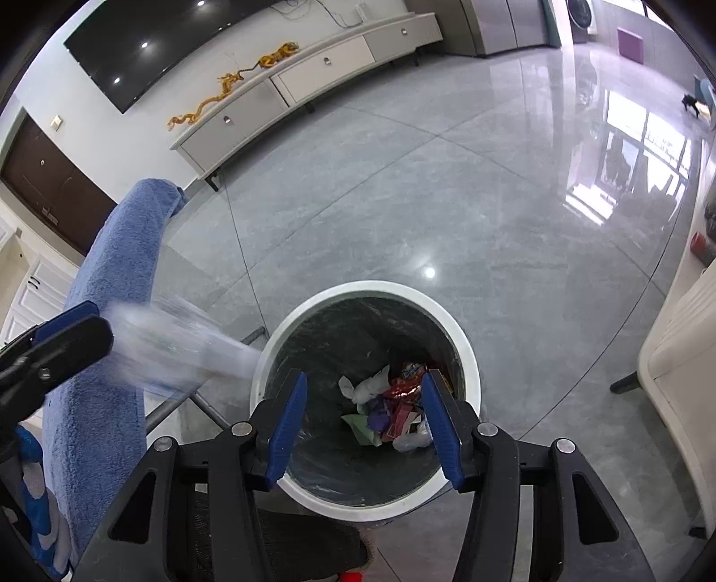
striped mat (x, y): No striped mat in this image
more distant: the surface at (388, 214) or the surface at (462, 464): The surface at (388, 214)
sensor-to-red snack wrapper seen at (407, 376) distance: 0.36 metres
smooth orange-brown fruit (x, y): No smooth orange-brown fruit in view
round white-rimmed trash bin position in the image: (465, 349)
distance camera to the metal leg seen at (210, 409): 0.38 metres
